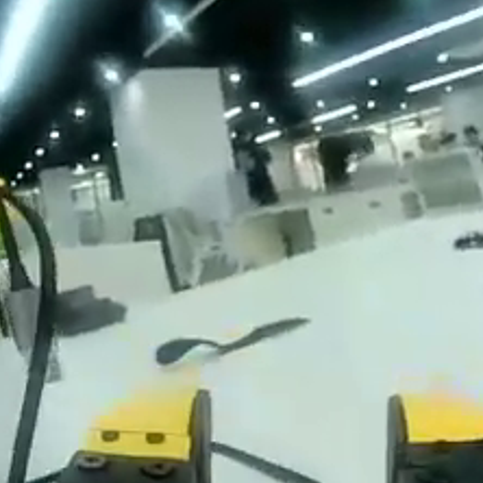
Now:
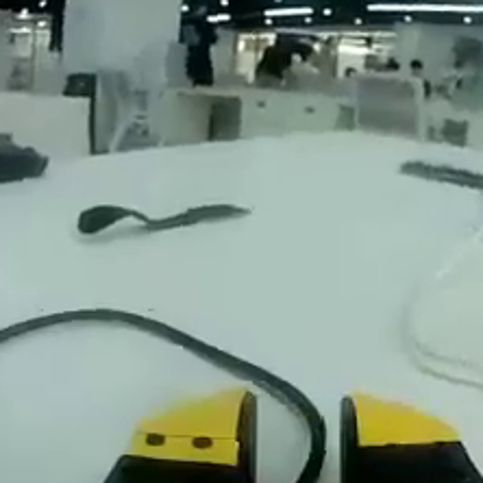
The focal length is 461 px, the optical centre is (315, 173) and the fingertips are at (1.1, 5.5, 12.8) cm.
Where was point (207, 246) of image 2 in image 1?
[272, 363]
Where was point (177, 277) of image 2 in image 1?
[246, 398]
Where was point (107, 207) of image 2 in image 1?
[180, 340]
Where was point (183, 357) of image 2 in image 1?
[253, 475]
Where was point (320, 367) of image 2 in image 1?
[368, 462]
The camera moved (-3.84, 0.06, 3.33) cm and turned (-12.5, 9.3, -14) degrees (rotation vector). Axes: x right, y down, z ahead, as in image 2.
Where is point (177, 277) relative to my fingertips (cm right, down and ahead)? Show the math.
Same point in image 1: (246, 398)
Lens distortion: too large to triangulate
Depth by eye ≈ 24.2 cm
Right of the camera ≈ -7.6 cm
Down from the camera ≈ 5.8 cm
From the fingertips = (right, down, depth) − fingertips = (-7.6, 5.8, 24.2) − (1.1, 5.5, 12.8) = (-8.7, 0.3, 11.4) cm
Is that point where the fingertips would close? no
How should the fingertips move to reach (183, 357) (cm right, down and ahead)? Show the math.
Same point in image 1: (253, 475)
Lens distortion: too large to triangulate
Depth by eye ≈ 16.8 cm
Right of the camera ≈ -5.2 cm
Down from the camera ≈ 7.4 cm
From the fingertips = (right, down, depth) − fingertips = (-5.2, 7.4, 16.8) − (1.1, 5.5, 12.8) = (-6.3, 1.9, 4.0) cm
Is that point where the fingertips would close? no
